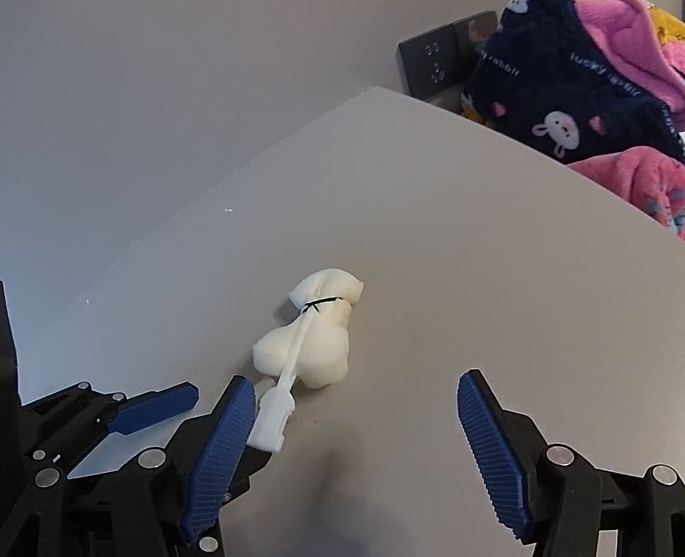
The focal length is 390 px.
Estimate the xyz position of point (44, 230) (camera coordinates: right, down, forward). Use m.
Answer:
(-0.287, -0.047, 0.286)

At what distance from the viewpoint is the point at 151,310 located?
28.8 centimetres

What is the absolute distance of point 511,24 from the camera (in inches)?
13.21

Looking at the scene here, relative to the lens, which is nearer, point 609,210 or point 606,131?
point 609,210

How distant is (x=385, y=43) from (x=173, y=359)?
381 millimetres

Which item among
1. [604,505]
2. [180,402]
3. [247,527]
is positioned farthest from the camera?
[180,402]

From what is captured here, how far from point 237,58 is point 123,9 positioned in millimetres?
121

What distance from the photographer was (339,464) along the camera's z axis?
0.18 meters

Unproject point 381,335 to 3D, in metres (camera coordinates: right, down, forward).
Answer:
(0.022, 0.032, 0.214)

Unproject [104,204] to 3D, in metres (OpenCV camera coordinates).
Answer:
(-0.228, -0.072, 0.314)

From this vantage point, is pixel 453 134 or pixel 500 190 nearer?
pixel 500 190

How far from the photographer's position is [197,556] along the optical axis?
0.10 m

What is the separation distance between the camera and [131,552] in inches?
1.84

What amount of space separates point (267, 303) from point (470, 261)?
0.438 feet

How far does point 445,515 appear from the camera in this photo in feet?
0.48

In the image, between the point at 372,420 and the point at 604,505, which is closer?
the point at 604,505

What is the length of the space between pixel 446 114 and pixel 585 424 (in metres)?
0.29

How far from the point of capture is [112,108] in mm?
269

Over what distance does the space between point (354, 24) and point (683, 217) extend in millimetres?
394

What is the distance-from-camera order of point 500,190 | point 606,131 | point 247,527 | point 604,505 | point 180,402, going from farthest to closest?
1. point 606,131
2. point 500,190
3. point 180,402
4. point 247,527
5. point 604,505

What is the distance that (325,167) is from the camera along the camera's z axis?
12.89 inches

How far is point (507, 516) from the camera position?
6.8 centimetres

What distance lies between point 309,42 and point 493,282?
292 mm
